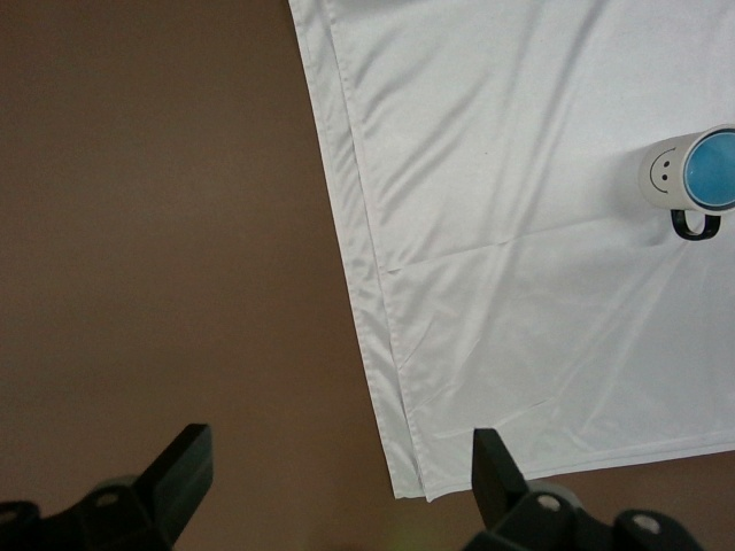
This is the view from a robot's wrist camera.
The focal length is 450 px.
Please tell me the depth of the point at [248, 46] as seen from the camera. 0.529 meters
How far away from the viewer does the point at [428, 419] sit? 0.623 meters
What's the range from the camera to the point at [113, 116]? 0.545 meters
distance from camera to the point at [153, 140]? 0.551 meters
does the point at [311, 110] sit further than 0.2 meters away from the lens yes
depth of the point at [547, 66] 0.531 meters
